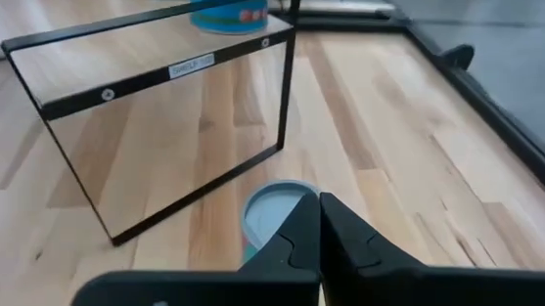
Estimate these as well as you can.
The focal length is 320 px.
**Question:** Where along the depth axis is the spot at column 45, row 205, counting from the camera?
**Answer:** 30.8 cm

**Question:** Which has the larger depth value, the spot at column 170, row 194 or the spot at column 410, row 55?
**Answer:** the spot at column 410, row 55

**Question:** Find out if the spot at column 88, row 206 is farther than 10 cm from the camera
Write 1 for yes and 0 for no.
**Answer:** 1

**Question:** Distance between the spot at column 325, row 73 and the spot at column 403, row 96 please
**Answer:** 13.0 cm

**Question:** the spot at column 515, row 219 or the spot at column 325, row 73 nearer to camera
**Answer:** the spot at column 515, row 219

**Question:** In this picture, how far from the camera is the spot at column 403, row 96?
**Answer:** 48.5 cm

